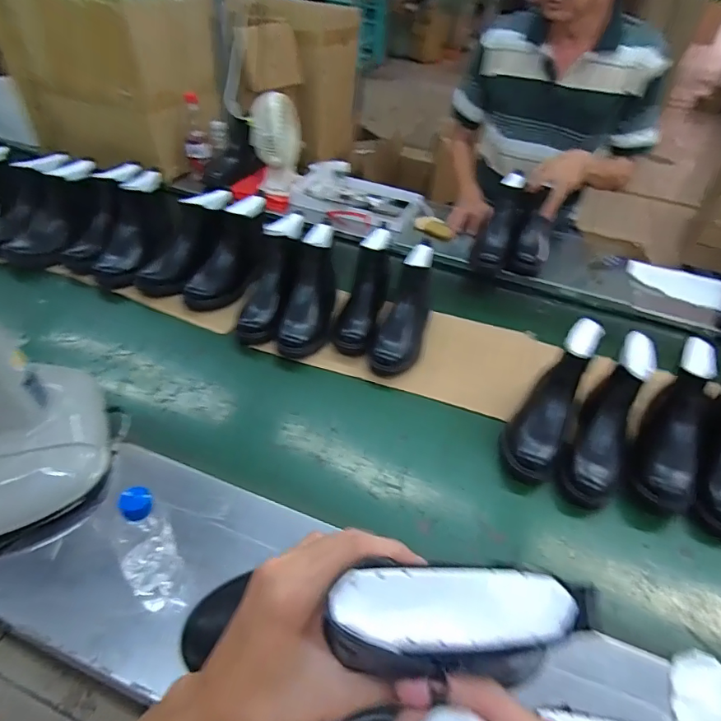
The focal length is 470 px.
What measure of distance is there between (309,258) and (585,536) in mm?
624

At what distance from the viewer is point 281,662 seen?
23.4 centimetres

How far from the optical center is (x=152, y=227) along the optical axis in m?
0.987

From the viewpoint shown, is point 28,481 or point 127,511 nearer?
point 127,511

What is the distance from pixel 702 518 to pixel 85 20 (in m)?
1.489

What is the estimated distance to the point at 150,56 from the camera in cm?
109.8

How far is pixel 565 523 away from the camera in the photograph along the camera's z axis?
0.651 metres

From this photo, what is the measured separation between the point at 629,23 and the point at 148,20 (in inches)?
42.56

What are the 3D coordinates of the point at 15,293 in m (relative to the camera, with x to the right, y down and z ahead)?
(-0.709, -0.138, 0.960)

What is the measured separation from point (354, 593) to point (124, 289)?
89.1 centimetres

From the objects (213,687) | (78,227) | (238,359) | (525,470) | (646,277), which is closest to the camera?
(213,687)

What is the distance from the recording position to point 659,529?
2.170ft

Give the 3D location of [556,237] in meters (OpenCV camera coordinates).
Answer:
(0.559, -0.350, 1.330)

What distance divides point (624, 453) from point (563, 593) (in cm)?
61.9

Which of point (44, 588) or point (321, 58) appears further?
point (321, 58)

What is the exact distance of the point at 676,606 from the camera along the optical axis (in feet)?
1.872

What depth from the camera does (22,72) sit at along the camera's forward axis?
1.204m

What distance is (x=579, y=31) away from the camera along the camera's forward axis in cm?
104.1

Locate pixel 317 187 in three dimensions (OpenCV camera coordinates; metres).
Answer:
(-0.115, -0.463, 1.248)

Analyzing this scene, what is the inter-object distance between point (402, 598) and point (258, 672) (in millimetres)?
87

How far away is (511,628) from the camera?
19.7 centimetres

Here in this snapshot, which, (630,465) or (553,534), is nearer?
(553,534)

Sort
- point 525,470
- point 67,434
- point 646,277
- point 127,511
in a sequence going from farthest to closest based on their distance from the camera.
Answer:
point 646,277, point 525,470, point 67,434, point 127,511
